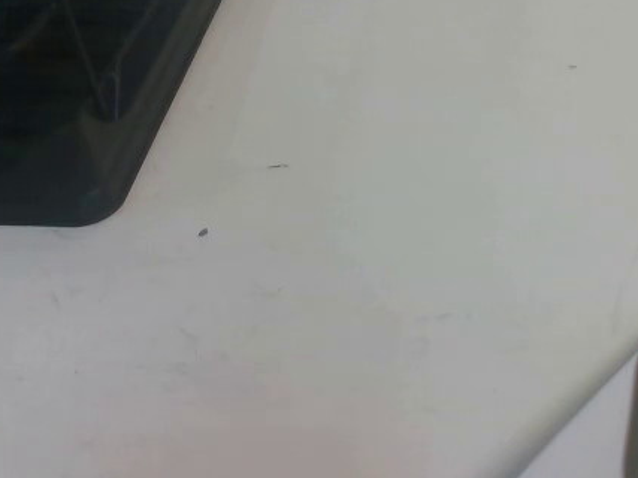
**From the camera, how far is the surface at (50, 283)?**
33.0 cm

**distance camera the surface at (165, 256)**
33.5 cm

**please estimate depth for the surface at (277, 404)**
27.8 cm

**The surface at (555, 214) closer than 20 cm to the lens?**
Nope

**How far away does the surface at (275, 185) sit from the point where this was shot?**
36.1 cm

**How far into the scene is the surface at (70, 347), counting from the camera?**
30.6 cm

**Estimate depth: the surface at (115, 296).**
32.1 cm

